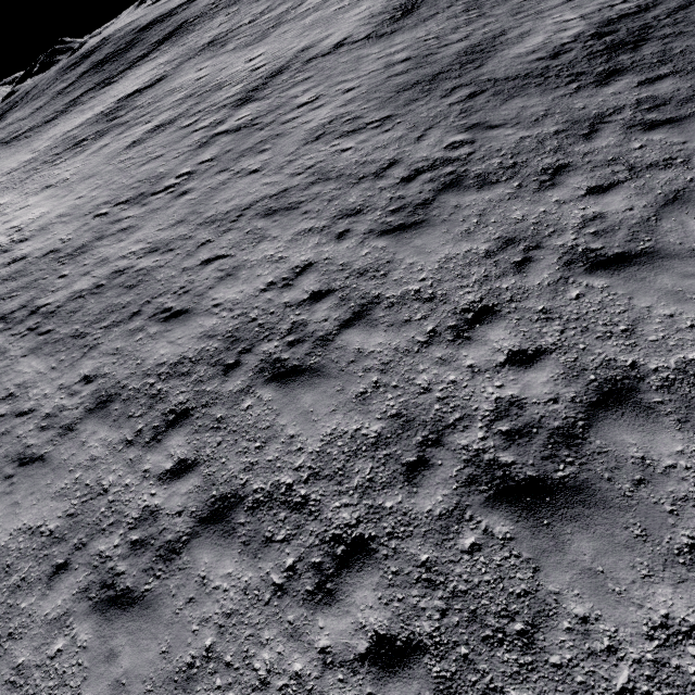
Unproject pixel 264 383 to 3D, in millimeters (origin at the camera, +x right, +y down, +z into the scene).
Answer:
(-1547, 678, 6473)

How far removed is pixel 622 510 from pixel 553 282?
3510 millimetres

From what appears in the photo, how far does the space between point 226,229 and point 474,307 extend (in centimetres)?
784

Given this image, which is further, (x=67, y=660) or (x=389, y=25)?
(x=389, y=25)

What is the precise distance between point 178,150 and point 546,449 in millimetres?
19758

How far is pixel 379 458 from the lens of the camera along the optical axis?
198 inches

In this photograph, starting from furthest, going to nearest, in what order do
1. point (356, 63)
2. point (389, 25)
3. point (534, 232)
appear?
point (389, 25) → point (356, 63) → point (534, 232)

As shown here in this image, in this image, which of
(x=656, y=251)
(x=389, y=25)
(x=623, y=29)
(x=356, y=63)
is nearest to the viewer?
(x=656, y=251)

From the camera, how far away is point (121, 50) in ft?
174

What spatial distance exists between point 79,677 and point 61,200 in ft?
71.5

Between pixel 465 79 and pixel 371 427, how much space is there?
38.7 ft

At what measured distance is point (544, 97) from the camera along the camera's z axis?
29.7 ft

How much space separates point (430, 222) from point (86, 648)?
30.2 feet

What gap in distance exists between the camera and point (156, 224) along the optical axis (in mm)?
12312

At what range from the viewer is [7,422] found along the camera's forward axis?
793 cm

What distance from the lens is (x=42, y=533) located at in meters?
5.94

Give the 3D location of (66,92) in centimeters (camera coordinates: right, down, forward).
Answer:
(-4072, -3694, 5041)

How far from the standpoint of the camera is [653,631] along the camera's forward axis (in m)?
3.33

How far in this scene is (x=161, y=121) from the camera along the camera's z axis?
22.2 metres

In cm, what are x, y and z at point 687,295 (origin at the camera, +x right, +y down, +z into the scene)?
(490, -74, 500)

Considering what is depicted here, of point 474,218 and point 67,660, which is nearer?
point 67,660

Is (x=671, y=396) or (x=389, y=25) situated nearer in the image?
(x=671, y=396)

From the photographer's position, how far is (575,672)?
3334mm
